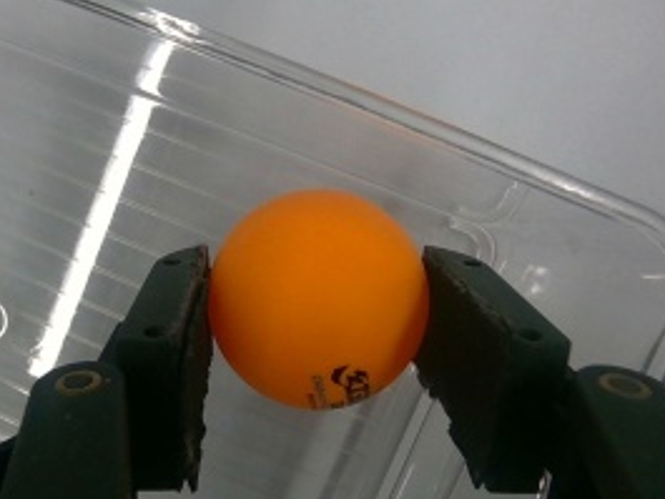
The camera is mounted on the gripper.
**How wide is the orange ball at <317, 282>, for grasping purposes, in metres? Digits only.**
0.034

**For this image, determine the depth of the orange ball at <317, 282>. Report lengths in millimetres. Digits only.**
77

